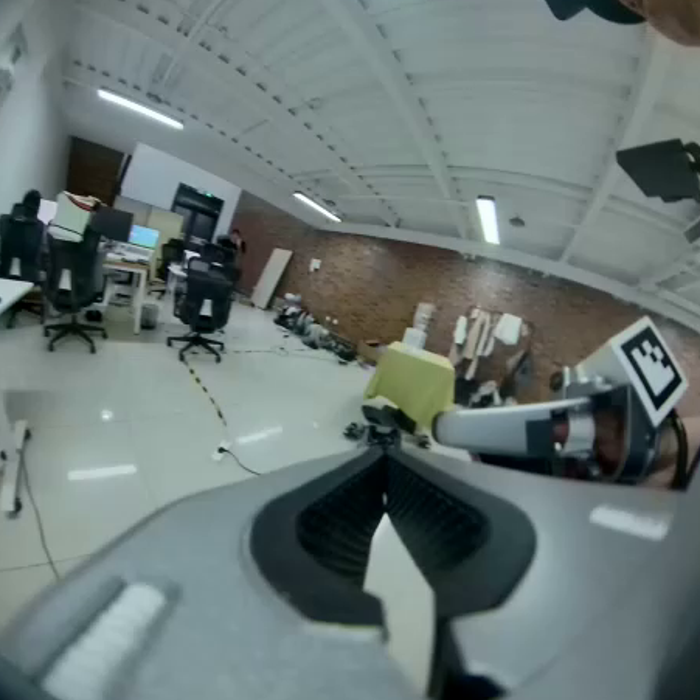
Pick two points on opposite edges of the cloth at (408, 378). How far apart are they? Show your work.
Physical size ≈ 67.5 cm
Edges: (377, 363), (452, 401)
Apparent size = √((452 - 377)² + (401 - 363)²) = 84 px
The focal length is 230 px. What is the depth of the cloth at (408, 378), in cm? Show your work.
Depth = focal length · physical size / apparent size = 230 · 67.5 / 84 = 184.8 cm
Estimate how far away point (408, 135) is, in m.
2.111
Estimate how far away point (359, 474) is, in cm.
8.9
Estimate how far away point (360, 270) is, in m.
4.827
